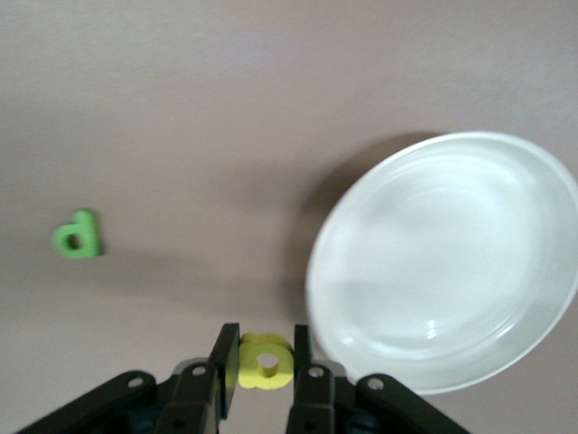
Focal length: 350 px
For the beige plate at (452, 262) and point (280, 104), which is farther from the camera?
the beige plate at (452, 262)
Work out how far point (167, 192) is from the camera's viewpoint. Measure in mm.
226 mm
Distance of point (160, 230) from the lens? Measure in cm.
23.4 cm
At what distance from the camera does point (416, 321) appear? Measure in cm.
27.1 cm
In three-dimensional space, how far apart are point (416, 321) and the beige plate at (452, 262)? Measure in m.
0.054 m
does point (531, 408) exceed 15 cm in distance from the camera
yes
